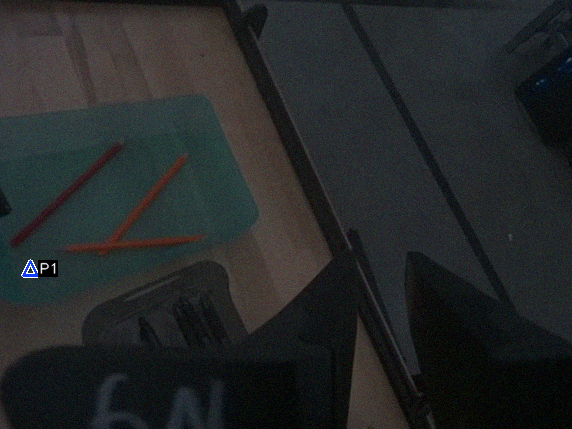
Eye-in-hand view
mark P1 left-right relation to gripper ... left
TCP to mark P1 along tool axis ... 25.4 centimeters
